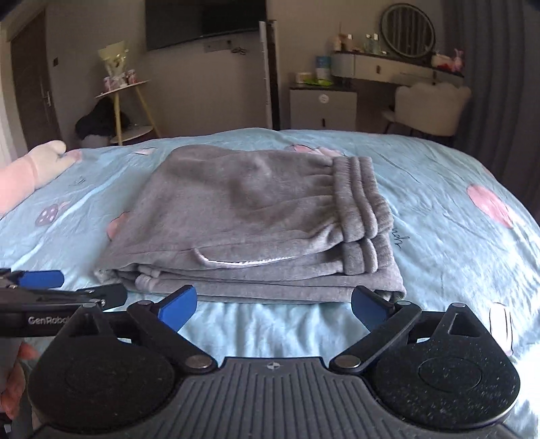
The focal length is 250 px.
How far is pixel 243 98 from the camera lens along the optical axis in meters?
1.718

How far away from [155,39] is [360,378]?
7.155ft

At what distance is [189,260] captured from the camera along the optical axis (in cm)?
21.0

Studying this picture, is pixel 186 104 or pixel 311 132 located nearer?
pixel 311 132

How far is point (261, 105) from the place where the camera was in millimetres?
1739

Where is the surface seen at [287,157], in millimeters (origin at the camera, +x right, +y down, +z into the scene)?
(18, -92, 309)

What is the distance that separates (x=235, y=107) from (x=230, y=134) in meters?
1.342

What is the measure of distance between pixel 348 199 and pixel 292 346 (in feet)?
0.478

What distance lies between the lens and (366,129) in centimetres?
149.8

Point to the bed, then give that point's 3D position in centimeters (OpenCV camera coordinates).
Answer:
[456, 243], at (23.9, 1.8, 26.7)

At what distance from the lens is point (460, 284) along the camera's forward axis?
217mm

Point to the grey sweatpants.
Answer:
(250,220)

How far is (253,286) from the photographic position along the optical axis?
0.751 ft

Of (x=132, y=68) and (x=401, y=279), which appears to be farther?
(x=132, y=68)

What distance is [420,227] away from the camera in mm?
299

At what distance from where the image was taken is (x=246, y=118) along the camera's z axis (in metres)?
1.806

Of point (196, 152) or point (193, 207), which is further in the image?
point (196, 152)

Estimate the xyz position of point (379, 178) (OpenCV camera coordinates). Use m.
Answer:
(0.185, -0.091, 0.407)

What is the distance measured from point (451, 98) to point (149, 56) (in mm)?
2131
